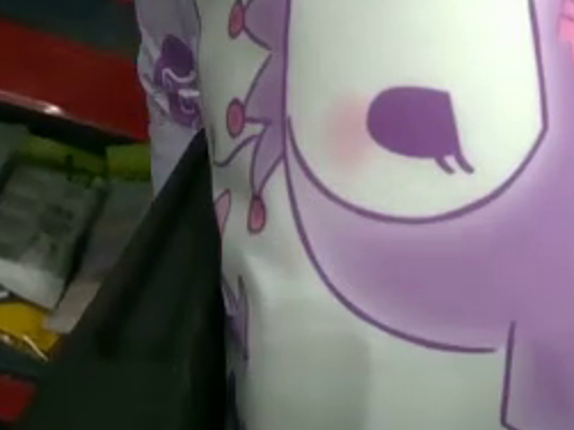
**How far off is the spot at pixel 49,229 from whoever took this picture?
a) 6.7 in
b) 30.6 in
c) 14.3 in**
b

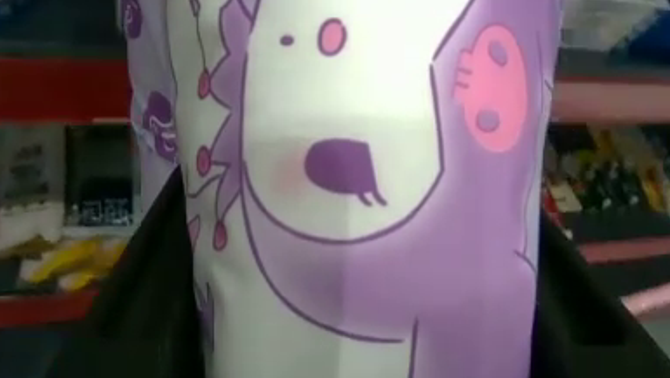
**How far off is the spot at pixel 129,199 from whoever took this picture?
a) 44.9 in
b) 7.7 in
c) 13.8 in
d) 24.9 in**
d

